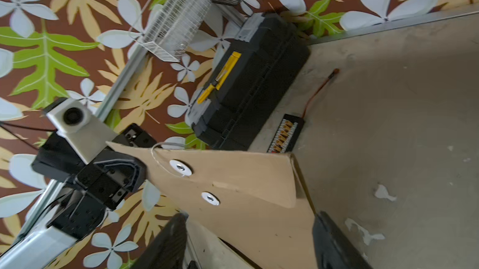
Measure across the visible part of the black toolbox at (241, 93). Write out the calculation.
Real span ≈ 39.4 cm
Opposite edges: (207, 144), (288, 23)
Span in pixels = √((288 - 207)² + (144 - 23)²) = 146 px
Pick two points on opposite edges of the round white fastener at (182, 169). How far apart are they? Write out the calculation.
Real span ≈ 2.4 cm
Opposite edges: (170, 160), (190, 175)
Span in pixels = √((190 - 170)² + (175 - 160)²) = 25 px
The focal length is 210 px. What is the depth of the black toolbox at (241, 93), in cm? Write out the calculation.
Depth = focal length × real span / span in pixels = 210 × 39.4 / 146 = 56.7 cm
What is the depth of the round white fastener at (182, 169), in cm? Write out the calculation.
Depth = focal length × real span / span in pixels = 210 × 2.4 / 25 = 20.2 cm
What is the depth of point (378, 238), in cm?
31.3
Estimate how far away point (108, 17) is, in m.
0.62
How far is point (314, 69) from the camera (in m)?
0.60
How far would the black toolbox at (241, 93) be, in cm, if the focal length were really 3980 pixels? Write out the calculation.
Depth = focal length × real span / span in pixels = 3980 × 39.4 / 146 = 1074.1 cm
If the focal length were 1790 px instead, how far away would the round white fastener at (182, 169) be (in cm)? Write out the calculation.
Depth = focal length × real span / span in pixels = 1790 × 2.4 / 25 = 171.8 cm
